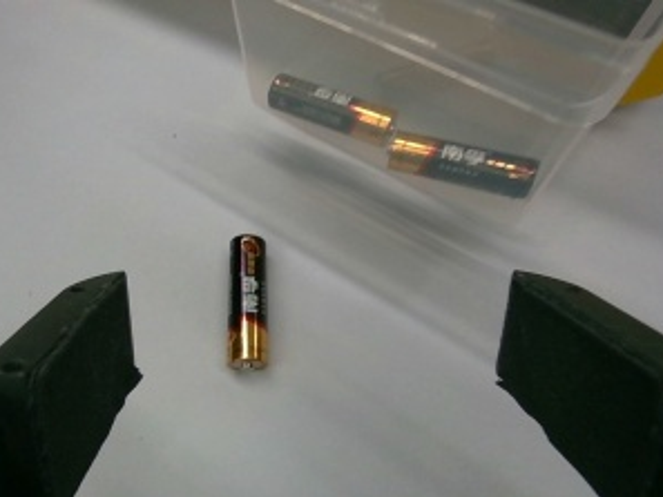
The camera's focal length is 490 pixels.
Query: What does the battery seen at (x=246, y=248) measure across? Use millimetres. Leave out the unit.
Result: 13
